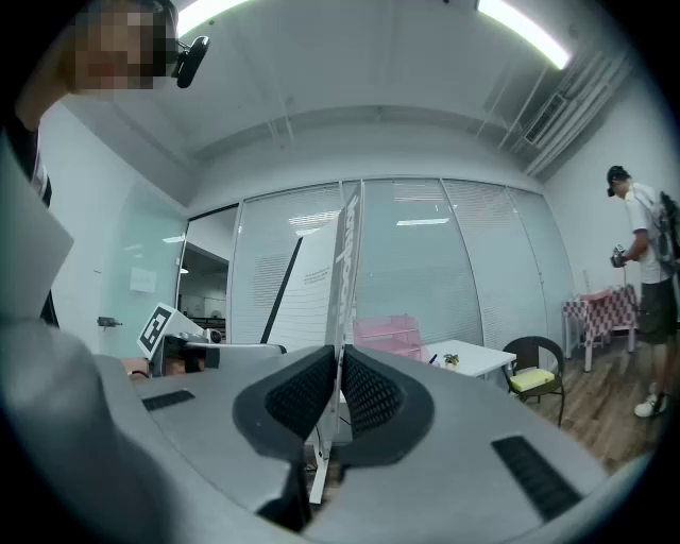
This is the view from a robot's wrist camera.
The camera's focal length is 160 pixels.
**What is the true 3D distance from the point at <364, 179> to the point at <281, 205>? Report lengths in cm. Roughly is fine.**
Approximately 89cm

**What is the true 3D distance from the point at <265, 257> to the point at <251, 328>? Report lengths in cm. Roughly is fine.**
Approximately 63cm

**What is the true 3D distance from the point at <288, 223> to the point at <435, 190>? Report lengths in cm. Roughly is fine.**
Approximately 152cm

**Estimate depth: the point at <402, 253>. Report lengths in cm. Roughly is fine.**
Approximately 128cm

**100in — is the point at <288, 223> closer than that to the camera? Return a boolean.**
True

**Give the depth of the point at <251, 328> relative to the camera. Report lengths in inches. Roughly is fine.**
Approximately 48in

